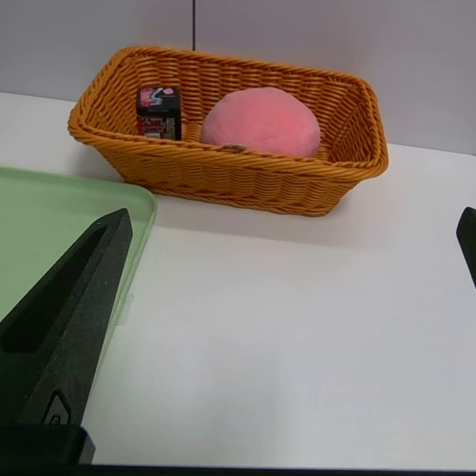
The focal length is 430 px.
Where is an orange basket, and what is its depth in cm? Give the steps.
Pixel: (283, 184)
Edge pixels: (73, 108), (387, 153)
Size in the image = √((387 − 73)² + (153 − 108)²) = 317 px
Actual size ≈ 29.0 cm
Distance from the camera = focal length × actual size ÷ size in the image = 430 × 29.0 ÷ 317 = 39.3 cm
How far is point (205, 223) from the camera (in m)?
0.432
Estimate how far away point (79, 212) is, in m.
0.419
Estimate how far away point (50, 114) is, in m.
0.538
